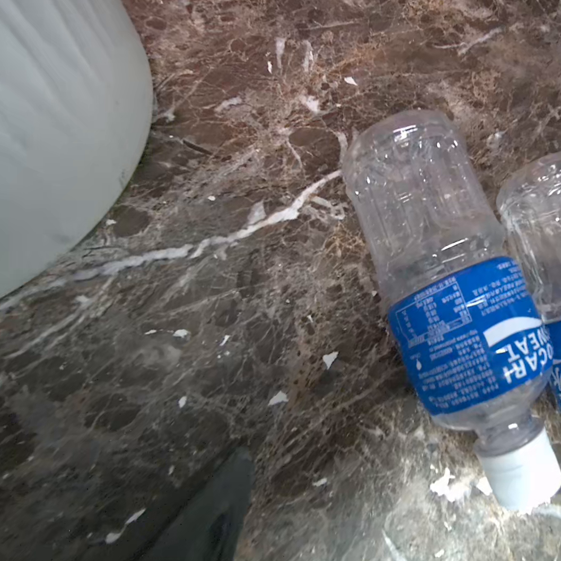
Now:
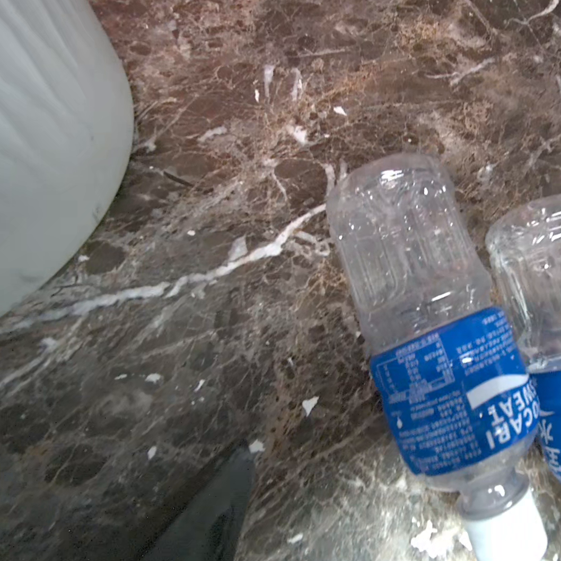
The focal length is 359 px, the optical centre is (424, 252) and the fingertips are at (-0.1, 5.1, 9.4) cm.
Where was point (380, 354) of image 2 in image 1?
[399, 302]
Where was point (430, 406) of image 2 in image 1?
[448, 345]
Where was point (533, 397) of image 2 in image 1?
[547, 340]
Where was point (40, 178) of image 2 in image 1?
[72, 138]
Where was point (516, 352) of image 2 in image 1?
[529, 298]
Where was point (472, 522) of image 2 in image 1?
[489, 458]
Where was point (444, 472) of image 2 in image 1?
[463, 409]
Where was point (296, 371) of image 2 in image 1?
[316, 327]
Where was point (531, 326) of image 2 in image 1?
[543, 280]
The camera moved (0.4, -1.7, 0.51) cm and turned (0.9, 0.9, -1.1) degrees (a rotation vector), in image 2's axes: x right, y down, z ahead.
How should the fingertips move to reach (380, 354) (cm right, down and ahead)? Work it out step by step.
In image 1: (399, 302)
Lens distortion: small, but non-square pixels can throw off triangulation
Estimated depth ≈ 14.8 cm
Right of the camera ≈ -1.8 cm
Down from the camera ≈ 3.9 cm
From the fingertips = (right, down, depth) - fingertips = (-1.8, 3.9, 14.8) - (-0.1, 5.1, 9.4) = (-1.7, -1.2, 5.4) cm
Between the fingers? no
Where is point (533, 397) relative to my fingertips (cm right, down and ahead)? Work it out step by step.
In image 1: (547, 340)
Lens distortion: small
With the camera's turn undone = (547, 340) rotated by (-0.9, -0.9, 1.1) degrees = (539, 348)
Disparity in y = 348 - 397 = -49 px
Pixels from centre = 348 - 252 = 96 px
Depth = (focal length * move down - pixels from centre * move ahead) / disparity = (359 * (-1.7) - 96 * 0.51) / (-49) = (-610.3 - 48.96) / (-49) = -659.26 / (-49) = 13.5 cm
Right of the camera ≈ 4.1 cm
Down from the camera ≈ 5.1 cm
From the fingertips = (right, down, depth) - fingertips = (4.1, 5.1, 13.5) - (-0.1, 5.1, 9.4) = (4.2, 0.0, 4.1) cm
Between the fingers? no
